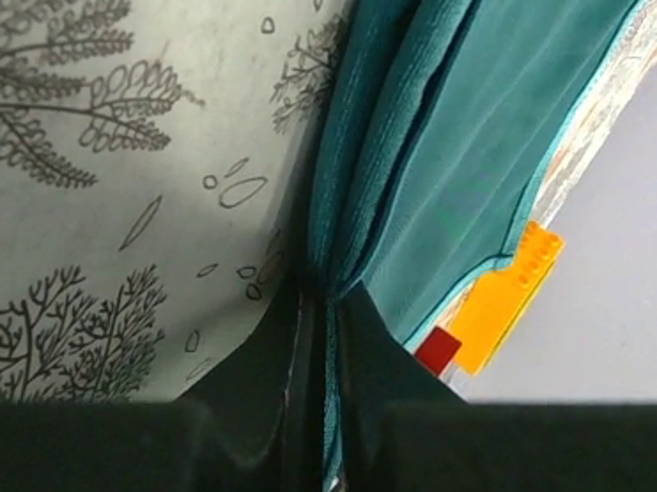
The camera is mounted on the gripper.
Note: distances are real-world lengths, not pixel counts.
d(the spot at (626, 344), the spot at (484, 126)) - 30.6in
additional distance the spot at (634, 52) beyond the spot at (335, 114) - 15.5in
the spot at (480, 34) camera distance - 5.3in
distance from the spot at (480, 34) to the spot at (634, 52) - 16.5in
distance camera to the spot at (383, 46) - 4.1in
the spot at (626, 344) camera depth - 34.8in
range to the spot at (484, 126) - 7.2in
